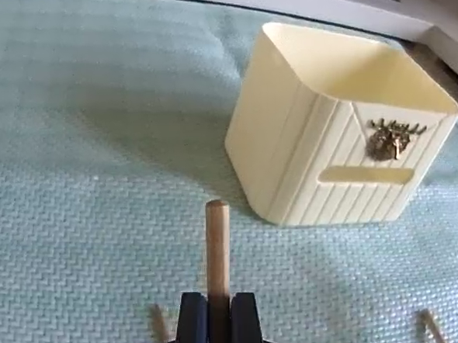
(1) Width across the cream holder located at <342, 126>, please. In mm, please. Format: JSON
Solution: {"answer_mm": 179}
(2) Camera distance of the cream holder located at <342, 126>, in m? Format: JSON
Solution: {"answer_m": 0.329}
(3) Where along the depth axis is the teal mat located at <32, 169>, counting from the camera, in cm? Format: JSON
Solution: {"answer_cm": 36.9}
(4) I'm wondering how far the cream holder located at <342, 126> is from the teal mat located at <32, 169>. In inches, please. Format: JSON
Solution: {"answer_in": 9.6}
